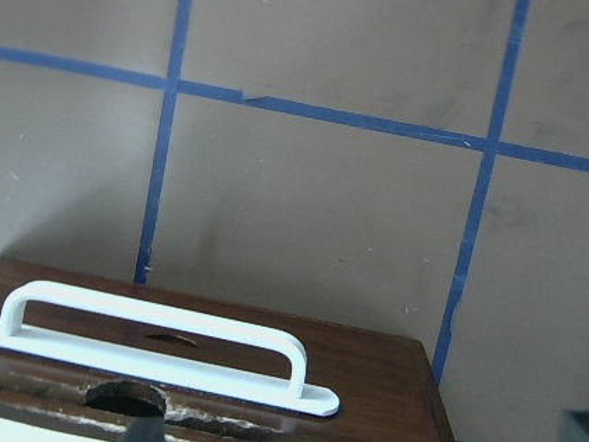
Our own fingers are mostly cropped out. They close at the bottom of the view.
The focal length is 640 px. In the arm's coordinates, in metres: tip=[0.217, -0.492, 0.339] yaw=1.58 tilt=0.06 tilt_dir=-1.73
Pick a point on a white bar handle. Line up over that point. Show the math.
White bar handle: at (43, 289)
Spot straight below the gripper: (351, 231)
Error right in the picture ≈ -0.166 m
Error up in the picture ≈ -0.007 m
Picture right, in the arm's axes = (cos(yaw), sin(yaw)) = (cos(1.58), sin(1.58)) = (-0.009, 1.000)
Picture up, in the arm's axes = (-sin(yaw), cos(yaw)) = (-1.000, -0.009)
Move = error right · picture right + error up · picture up = -0.166 · (-0.009, 1.000) + (-0.007) · (-1.000, -0.009) = (0.008, -0.166) m
Goal = tip + move = (0.217, -0.492) + (0.008, -0.166) = (0.225, -0.658) m
Distance to move = √(0.008² + (-0.166)²) = 0.166 m
Lined up before the move (within 0.02 m)? 0.166 ≥ 0.02, so no
